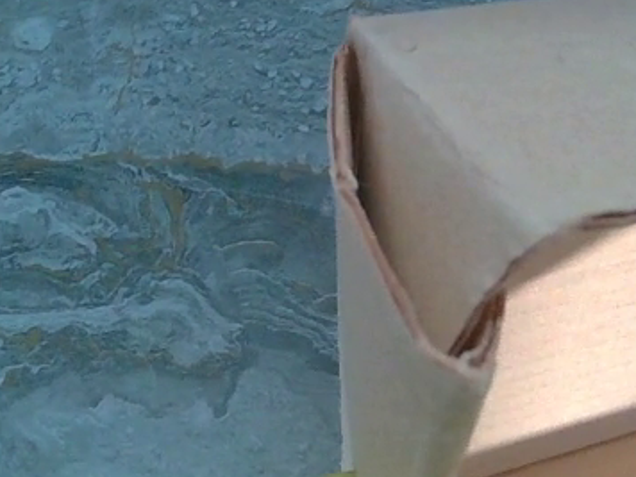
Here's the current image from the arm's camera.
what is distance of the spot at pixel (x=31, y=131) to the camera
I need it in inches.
approx. 7.7 inches
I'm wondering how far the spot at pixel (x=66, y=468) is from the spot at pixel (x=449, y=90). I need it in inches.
approx. 5.9 inches
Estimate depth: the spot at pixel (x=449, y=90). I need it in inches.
approx. 2.5 inches
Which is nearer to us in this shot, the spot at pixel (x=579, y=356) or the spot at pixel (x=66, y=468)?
the spot at pixel (x=579, y=356)
